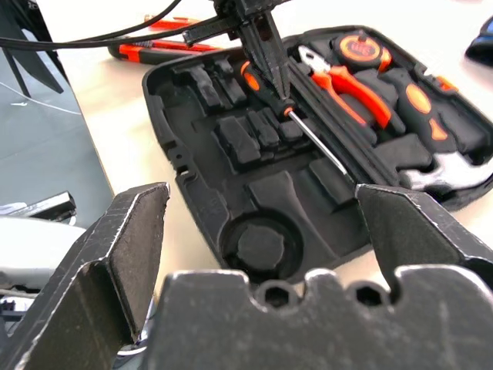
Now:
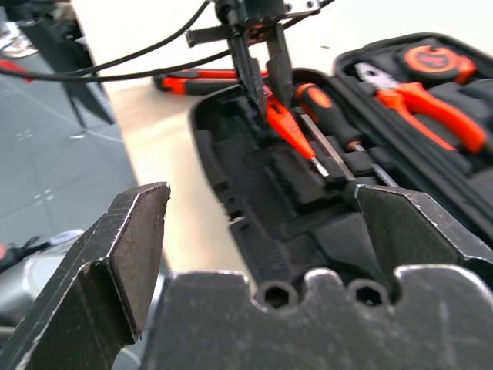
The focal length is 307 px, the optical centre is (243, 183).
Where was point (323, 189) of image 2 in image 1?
[259, 151]
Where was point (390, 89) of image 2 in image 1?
[323, 70]
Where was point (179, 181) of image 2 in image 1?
[132, 141]
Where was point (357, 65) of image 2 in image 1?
[297, 48]
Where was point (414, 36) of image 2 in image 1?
[349, 27]
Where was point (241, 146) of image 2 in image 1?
[191, 112]
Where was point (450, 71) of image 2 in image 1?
[373, 59]
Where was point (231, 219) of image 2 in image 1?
[178, 173]
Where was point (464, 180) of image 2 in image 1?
[370, 148]
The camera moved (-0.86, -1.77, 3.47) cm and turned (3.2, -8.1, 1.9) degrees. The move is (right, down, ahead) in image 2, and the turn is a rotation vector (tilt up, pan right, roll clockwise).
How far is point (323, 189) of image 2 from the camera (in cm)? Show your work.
Same point in image 1: (259, 151)
Lens distortion: small
Corrected for the turn = (259, 151) rotated by (-3.2, 8.1, -1.9) degrees = (302, 167)
Parallax in y = 167 − 189 = -22 px
Pixels from centre = 167 − 183 = -16 px
Depth = (focal length × move down − pixels from centre × move ahead) / parallax = (307 × (-1.77) − (-16) × 3.47) / (-22) = (-543.39 − (-55.52)) / (-22) = -487.87 / (-22) = 22.2 cm
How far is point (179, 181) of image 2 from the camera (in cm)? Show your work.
Same point in image 1: (132, 141)
Lens distortion: small
Corrected for the turn = (132, 141) rotated by (-3.2, 8.1, -1.9) degrees = (178, 163)
Parallax in y = 163 − 181 = -18 px
Pixels from centre = 163 − 183 = -20 px
Depth = (focal length × move down − pixels from centre × move ahead) / parallax = (307 × (-1.77) − (-20) × 3.47) / (-18) = (-543.39 − (-69.4)) / (-18) = -473.99 / (-18) = 26.3 cm
